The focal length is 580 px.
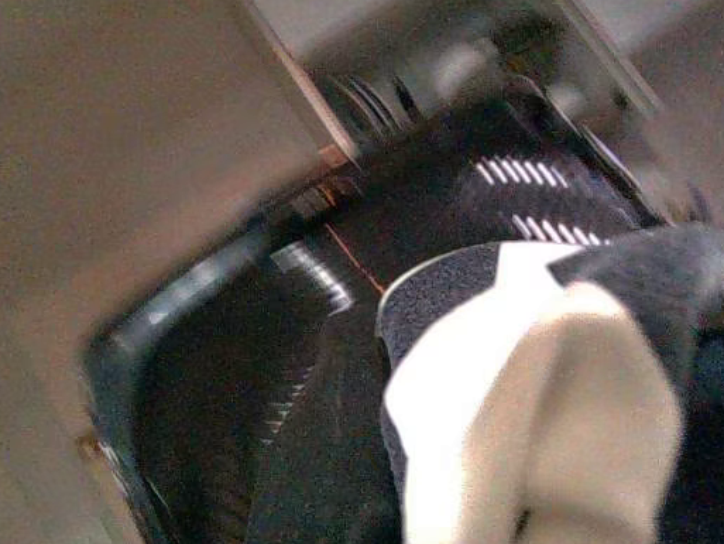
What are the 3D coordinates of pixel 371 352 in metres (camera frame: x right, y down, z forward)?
(0.001, 0.010, 0.070)

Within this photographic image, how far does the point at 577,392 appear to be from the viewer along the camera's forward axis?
0.064 metres

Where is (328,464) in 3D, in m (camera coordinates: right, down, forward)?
(-0.004, 0.021, 0.062)

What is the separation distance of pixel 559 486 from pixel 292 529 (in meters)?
0.029

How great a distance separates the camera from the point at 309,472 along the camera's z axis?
62 millimetres

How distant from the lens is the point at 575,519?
0.063 m

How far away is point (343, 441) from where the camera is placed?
0.063 m

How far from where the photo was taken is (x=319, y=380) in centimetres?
7.0

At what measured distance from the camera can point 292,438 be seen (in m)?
0.066

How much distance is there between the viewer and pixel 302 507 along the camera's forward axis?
0.060 m

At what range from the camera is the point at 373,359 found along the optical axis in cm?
7.0

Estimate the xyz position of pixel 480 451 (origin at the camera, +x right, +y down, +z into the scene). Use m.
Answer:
(0.013, 0.019, 0.062)

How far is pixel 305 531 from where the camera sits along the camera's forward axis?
0.059m
